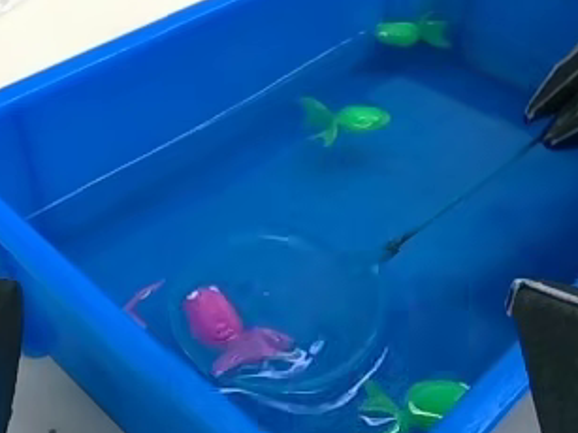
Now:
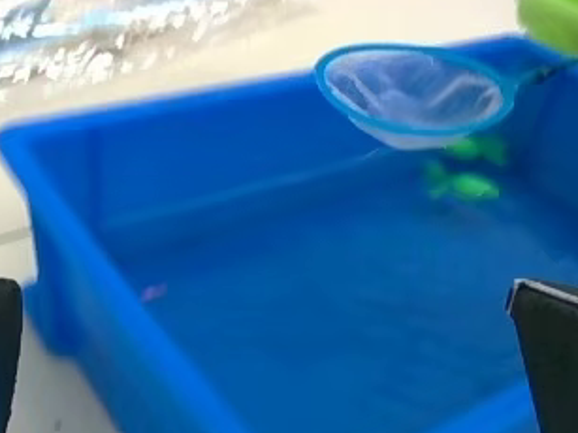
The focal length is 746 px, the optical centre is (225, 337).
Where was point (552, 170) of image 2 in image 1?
[487, 44]
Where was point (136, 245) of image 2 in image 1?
[83, 216]
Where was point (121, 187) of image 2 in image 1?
[56, 161]
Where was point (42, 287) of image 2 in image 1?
out of view
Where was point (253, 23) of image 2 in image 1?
out of view
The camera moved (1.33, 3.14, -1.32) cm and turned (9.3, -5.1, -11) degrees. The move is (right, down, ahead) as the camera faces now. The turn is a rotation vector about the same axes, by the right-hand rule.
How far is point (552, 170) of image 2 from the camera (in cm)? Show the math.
In image 1: (487, 44)
Lens distortion: small
Without the rotation = (487, 44) rotated by (-9.3, 5.1, 11) degrees = (591, 228)
Shift in y = 228 - 170 = 58 px
Pixels from centre = 228 - 337 = -109 px
Depth = (focal length · move down - pixels from centre · move ahead) / shift = (746 · 3.14 - (-109) · (-1.32)) / 58 = (2342.44 - 143.88) / 58 = 2198.56 / 58 = 37.9 cm
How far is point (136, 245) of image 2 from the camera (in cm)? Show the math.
In image 1: (83, 216)
Lens distortion: small
Without the rotation = (83, 216) rotated by (-9.3, 5.1, 11) degrees = (166, 320)
Shift in y = 320 - 245 = 75 px
Pixels from centre = 320 - 337 = -17 px
Depth = (focal length · move down - pixels from centre · move ahead) / shift = (746 · 3.14 - (-17) · (-1.32)) / 75 = (2342.44 - 22.44) / 75 = 2320 / 75 = 30.9 cm
